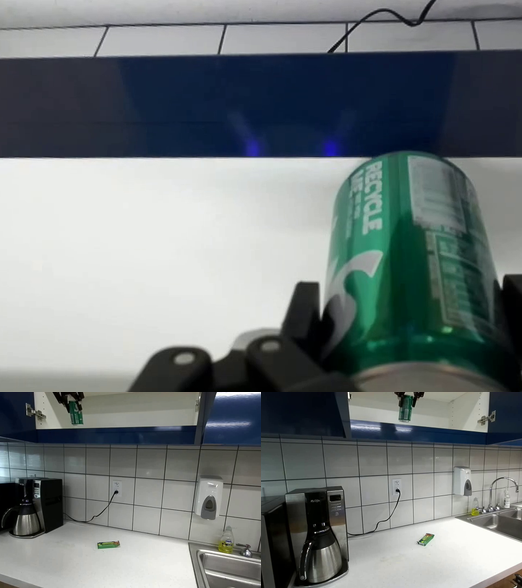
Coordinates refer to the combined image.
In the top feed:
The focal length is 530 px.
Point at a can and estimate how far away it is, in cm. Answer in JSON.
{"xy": [405, 212], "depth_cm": 16.6}
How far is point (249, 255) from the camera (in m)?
0.28
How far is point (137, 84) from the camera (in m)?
0.26
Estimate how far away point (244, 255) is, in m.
0.28
